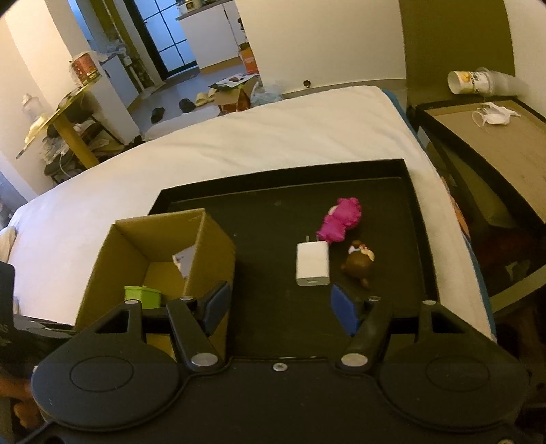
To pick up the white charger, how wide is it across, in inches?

Approximately 1.5 in

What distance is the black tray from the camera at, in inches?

Approximately 11.5 in

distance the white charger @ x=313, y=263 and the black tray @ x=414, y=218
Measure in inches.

Approximately 5.6 in

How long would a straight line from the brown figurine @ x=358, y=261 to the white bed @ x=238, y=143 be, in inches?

Approximately 14.0 in

